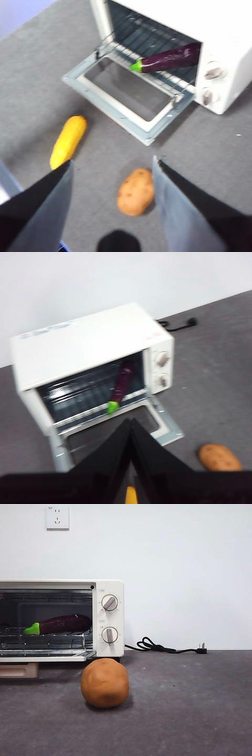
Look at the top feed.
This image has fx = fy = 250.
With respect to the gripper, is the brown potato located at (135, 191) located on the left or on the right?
right
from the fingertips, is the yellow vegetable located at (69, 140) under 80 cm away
yep
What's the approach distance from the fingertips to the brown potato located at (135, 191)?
~10.3 in
